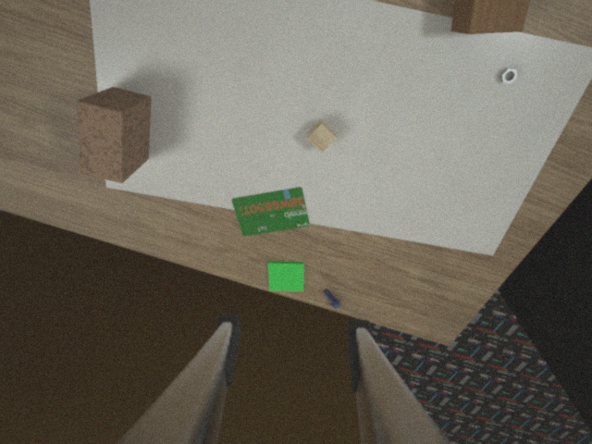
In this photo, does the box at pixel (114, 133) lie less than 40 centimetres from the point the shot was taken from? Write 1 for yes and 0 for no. 1
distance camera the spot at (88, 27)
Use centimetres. 35.1 centimetres
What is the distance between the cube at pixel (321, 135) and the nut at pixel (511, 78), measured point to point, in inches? 7.5 inches
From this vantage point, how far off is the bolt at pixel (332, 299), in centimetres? 49.8 centimetres
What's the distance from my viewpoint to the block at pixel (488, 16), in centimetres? 29.4 centimetres
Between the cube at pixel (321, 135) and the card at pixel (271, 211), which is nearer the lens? the cube
